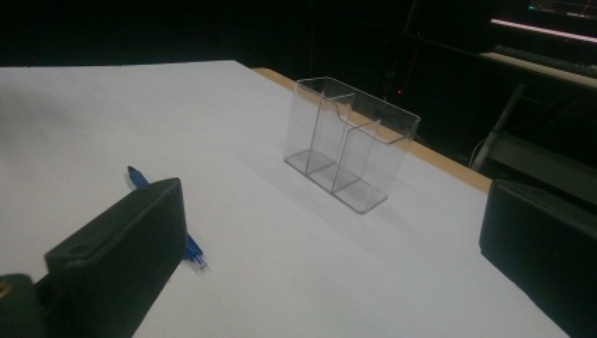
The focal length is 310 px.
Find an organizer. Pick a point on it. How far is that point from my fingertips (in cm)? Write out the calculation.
Where the fingertips would meet: pixel (322, 186), depth ≈ 11.2 cm
Organizer: pixel (351, 131), depth ≈ 29.7 cm
Forward = object depth - fingertip depth = 29.7 - 11.2 = 18.5 cm
Right of the fingertips ≈ 4.3 cm
Down from the fingertips ≈ -4.3 cm
Straight-line distance = sqrt(forward^2 + right^2 + down^2) = sqrt(18.5^2 + 4.3^2 + (-4.3)^2) = 19.5 cm
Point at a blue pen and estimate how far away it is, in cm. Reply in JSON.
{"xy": [197, 257], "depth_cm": 23.8}
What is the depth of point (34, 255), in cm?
21.5
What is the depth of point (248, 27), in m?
1.293
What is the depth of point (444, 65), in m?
1.899
